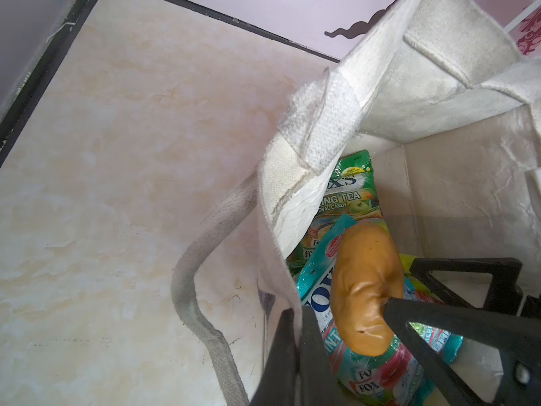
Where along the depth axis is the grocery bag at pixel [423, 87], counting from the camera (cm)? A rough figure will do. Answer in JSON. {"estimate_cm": 14}
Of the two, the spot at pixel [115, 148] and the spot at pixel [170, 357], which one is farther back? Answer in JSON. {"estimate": "spot at pixel [115, 148]"}
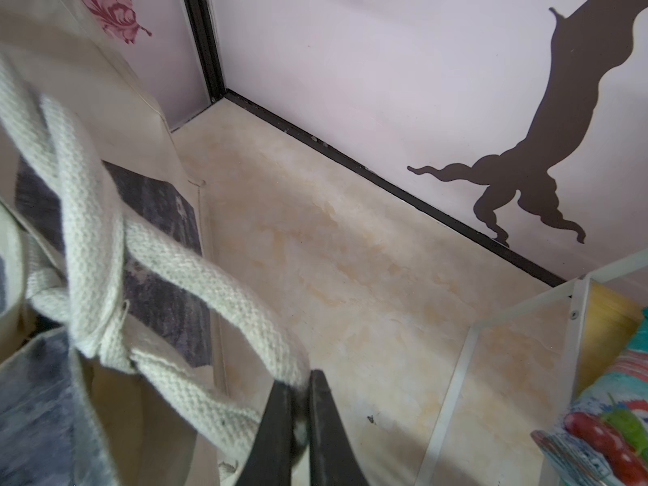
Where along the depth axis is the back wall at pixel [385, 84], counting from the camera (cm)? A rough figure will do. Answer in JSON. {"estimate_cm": 41}
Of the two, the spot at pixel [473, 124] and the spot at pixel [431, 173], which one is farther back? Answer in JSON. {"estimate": "spot at pixel [431, 173]"}
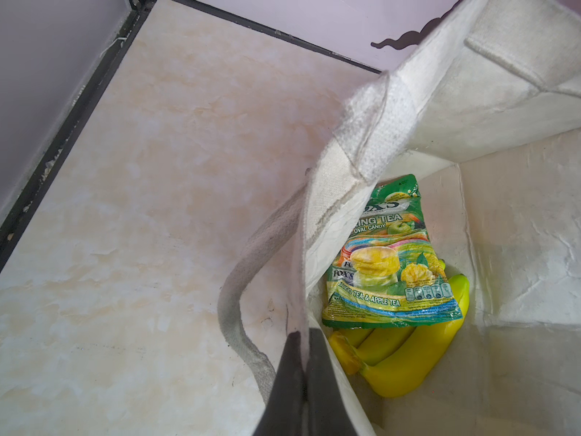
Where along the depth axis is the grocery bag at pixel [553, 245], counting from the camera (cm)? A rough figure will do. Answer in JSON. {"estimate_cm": 20}
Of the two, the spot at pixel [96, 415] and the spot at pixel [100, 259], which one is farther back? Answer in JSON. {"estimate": "spot at pixel [100, 259]"}
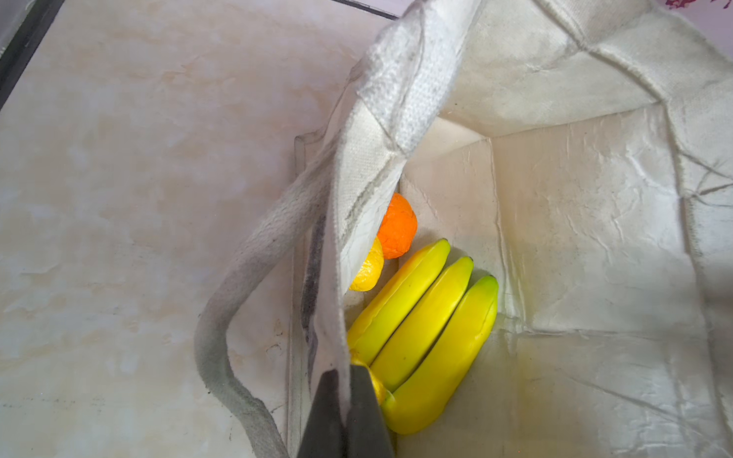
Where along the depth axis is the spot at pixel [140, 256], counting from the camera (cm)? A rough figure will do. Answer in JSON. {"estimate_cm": 29}
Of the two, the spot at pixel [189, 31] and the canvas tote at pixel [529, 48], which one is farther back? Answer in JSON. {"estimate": "spot at pixel [189, 31]"}
